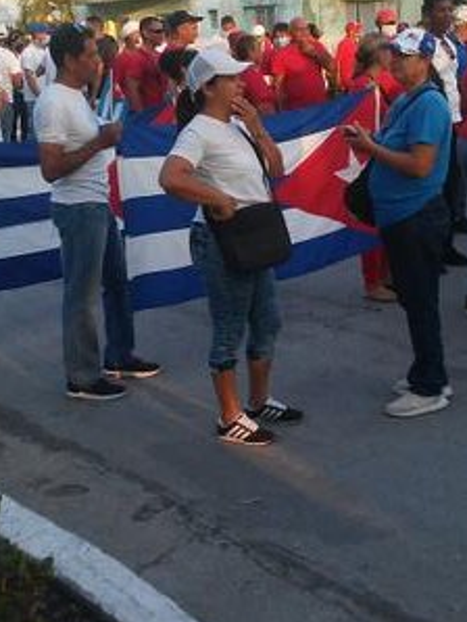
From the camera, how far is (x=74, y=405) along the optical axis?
6.37 metres

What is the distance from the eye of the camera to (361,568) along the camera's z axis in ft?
14.0

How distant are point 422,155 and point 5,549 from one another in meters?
3.00

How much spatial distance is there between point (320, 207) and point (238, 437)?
2.65 m

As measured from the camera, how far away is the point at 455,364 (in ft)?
21.5

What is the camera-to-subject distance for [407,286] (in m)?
5.63

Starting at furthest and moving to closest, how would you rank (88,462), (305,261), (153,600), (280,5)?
(280,5)
(305,261)
(88,462)
(153,600)

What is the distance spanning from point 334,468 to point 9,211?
302cm

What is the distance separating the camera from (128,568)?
13.9 feet

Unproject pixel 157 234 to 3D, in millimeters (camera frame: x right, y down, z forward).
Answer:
(-440, -443, 6982)

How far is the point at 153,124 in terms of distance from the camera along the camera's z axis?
23.9 ft

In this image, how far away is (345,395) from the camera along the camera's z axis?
6.18 meters

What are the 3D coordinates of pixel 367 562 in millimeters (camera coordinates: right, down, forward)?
(477, 885, 4323)

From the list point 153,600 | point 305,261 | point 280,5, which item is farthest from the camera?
point 280,5

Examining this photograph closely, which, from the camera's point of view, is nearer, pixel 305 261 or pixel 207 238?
pixel 207 238

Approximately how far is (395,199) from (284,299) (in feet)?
9.16

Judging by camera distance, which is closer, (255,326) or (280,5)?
(255,326)

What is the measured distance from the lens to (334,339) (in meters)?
7.25

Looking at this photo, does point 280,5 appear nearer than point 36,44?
No

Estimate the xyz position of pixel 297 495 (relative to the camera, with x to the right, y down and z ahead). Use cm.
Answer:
(26, 74, 494)

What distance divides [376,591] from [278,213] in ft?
6.18

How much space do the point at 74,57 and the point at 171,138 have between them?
135cm

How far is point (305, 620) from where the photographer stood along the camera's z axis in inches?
154
